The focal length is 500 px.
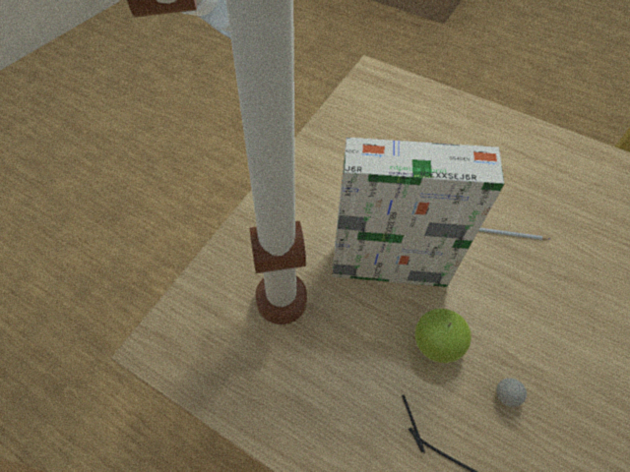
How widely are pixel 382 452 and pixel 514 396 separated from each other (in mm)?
200

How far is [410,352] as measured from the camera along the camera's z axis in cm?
77.9

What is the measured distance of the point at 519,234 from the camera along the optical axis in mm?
893

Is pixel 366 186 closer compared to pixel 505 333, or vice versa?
pixel 366 186

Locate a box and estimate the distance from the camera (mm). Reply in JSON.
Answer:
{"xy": [411, 208], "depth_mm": 664}

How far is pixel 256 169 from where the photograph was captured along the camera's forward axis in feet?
1.62

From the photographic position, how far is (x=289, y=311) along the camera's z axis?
77.2 centimetres

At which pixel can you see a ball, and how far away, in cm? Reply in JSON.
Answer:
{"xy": [511, 392], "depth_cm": 71.3}

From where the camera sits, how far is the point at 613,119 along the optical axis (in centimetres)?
215.9

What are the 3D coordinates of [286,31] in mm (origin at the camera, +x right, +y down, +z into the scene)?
(-21, -150, 364)

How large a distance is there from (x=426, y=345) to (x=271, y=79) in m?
0.48

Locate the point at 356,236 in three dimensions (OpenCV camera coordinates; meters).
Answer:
(0.061, 0.001, 0.732)

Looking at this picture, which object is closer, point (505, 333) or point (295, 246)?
point (295, 246)

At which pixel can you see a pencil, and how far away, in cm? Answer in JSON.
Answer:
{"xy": [513, 234], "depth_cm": 89.4}

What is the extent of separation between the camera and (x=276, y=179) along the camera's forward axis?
1.643ft

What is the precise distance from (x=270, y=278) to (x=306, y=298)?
0.11 m

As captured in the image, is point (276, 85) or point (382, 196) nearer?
point (276, 85)

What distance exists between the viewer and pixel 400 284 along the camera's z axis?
2.760ft

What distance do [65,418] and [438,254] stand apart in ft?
4.17

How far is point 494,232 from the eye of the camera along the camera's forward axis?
35.29 inches
